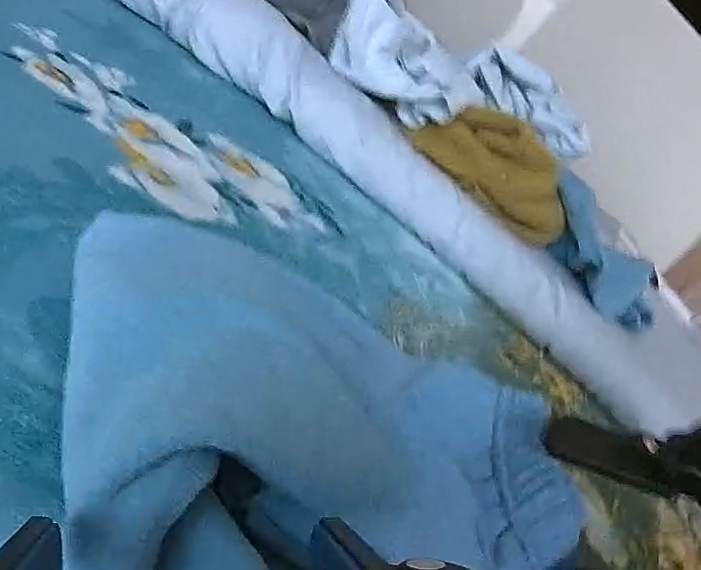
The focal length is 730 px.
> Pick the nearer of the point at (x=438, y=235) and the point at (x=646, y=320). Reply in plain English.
The point at (x=438, y=235) is closer to the camera.
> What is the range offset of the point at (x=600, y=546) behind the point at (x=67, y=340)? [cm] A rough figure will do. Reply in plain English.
That's about 19 cm.
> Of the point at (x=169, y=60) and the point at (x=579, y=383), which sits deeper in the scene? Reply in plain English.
Probably the point at (x=579, y=383).
